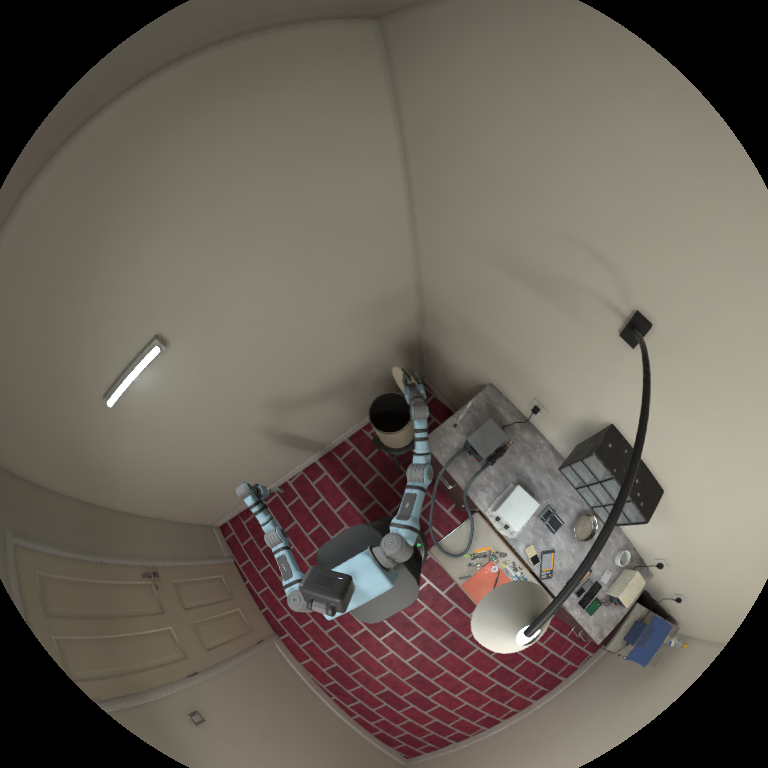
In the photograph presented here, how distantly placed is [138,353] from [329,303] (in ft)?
2.81

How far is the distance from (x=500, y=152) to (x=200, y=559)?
2.94 metres

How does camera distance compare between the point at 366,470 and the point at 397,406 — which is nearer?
the point at 397,406

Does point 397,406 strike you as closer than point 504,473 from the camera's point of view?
No

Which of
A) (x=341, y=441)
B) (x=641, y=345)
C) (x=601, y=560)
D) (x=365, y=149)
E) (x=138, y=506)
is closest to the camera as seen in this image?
(x=641, y=345)

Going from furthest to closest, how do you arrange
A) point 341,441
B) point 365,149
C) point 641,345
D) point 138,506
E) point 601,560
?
point 341,441
point 138,506
point 601,560
point 365,149
point 641,345

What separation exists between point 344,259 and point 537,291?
0.77 meters

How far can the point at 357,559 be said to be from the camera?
707 millimetres

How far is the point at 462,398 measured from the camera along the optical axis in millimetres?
1858

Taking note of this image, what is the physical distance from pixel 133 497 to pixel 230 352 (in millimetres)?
1318

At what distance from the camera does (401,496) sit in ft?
6.28

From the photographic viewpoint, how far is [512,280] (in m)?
0.80

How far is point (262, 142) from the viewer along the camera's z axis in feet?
1.56

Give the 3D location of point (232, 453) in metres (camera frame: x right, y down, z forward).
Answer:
(-0.960, 0.440, 1.412)

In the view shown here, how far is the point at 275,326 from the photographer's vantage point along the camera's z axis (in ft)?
3.39

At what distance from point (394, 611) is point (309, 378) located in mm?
1233

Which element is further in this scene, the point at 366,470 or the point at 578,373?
the point at 366,470

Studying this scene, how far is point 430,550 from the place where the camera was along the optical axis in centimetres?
111.5

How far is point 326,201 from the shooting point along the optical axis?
762 millimetres

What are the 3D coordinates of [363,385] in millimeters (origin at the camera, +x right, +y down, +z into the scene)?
(-143, 10, 1804)

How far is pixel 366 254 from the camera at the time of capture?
1049 millimetres

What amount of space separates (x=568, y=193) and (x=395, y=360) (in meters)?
1.50

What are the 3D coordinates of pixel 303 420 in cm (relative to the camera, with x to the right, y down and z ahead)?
(-53.4, 24.2, 165.4)
